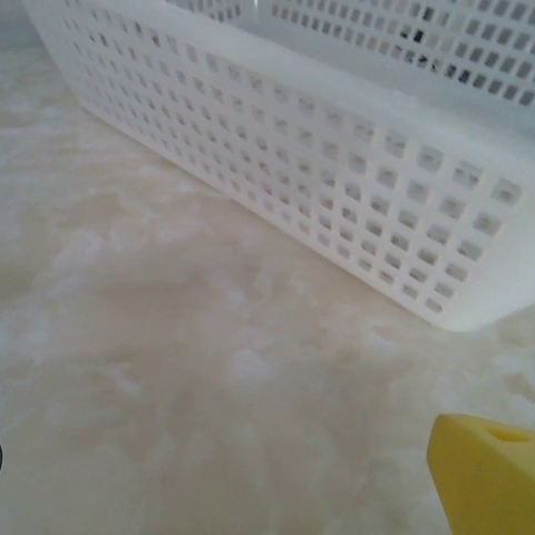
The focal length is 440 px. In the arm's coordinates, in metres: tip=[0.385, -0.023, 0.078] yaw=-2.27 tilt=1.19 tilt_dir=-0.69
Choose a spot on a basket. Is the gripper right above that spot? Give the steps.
Basket: at (392, 130)
Going straight down, the gripper lands at: (217, 519)
Error right in the picture: about 0.050 m
Error up in the picture: about 0.074 m
Picture right, in the arm's axes = (cos(yaw), sin(yaw)) = (cos(-2.27), sin(-2.27)) = (-0.644, -0.765)
Picture up, in the arm's axes = (-sin(yaw), cos(yaw)) = (0.765, -0.644)
Move = error right * picture right + error up * picture up = 0.050 * (-0.644, -0.765) + 0.074 * (0.765, -0.644) = (0.024, -0.086) m
Target = tip + move = (0.385, -0.023) + (0.024, -0.086) = (0.409, -0.109) m
Length of the move = sqrt(0.024^2 + (-0.086)^2) = 0.089 m
Lined up (within 0.02 m)? 0.089 >= 0.02, so no
